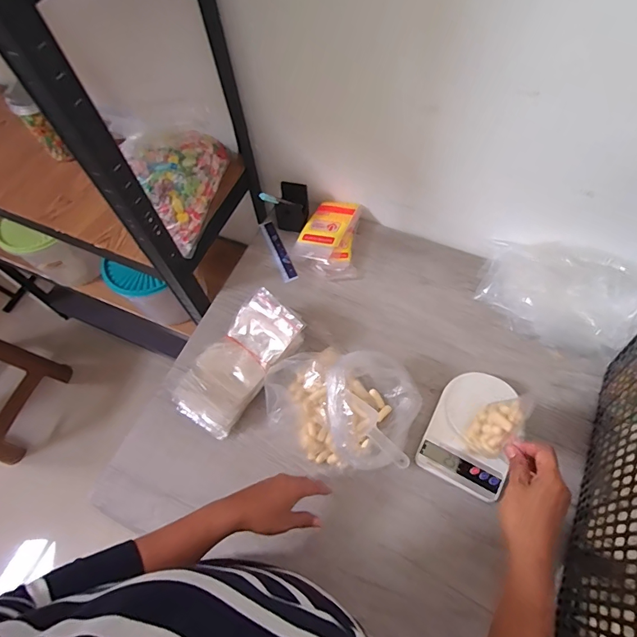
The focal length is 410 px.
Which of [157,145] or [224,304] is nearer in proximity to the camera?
[157,145]

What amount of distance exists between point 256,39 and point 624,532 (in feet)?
2.628

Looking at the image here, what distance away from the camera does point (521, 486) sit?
45.4 cm

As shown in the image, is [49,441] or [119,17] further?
[49,441]

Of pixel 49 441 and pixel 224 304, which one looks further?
pixel 49 441

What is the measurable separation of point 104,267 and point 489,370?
829 mm

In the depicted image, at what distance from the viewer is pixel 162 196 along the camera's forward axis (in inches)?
27.27

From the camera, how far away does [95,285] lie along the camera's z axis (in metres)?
1.117

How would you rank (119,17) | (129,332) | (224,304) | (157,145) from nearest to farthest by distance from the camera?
(119,17) < (157,145) < (224,304) < (129,332)

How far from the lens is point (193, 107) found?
2.283 feet

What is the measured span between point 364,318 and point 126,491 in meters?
0.490

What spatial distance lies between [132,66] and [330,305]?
47.0 cm

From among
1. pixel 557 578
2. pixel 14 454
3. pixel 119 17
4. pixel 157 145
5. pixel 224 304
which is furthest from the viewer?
pixel 14 454

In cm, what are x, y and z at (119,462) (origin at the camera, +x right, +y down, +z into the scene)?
(-32.1, 23.3, 66.9)

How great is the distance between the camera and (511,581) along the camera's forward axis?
0.413 metres

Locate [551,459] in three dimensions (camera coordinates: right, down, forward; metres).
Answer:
(0.258, 0.156, 0.458)

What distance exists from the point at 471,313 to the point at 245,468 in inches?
18.74

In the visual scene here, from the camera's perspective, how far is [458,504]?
0.614 m

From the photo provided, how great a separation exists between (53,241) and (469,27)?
3.160 ft

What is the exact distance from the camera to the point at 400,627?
0.567 m

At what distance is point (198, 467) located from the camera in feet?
2.200

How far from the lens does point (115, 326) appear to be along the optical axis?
1.590 metres

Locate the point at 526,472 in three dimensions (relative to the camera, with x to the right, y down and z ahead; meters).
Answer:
(0.237, 0.175, 0.472)
